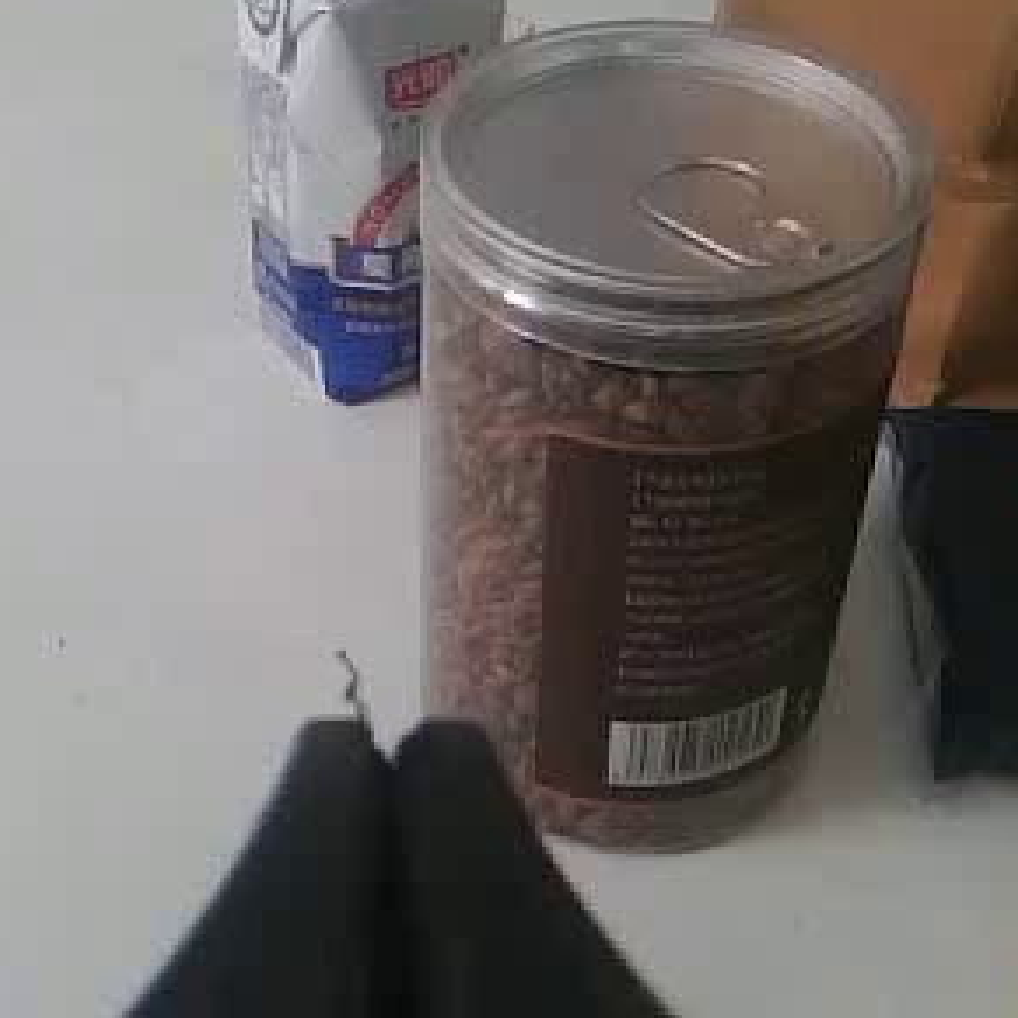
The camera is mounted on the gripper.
Query: Suppose a toy car drives from the pull-tab tin near (673, 446) straight to the photo's left side. Does it have to cross the middle of the photo?
Result: yes
Query: Is the pull-tab tin near (673, 446) neither right of the centre nor in the exact middle of the photo?
Result: no
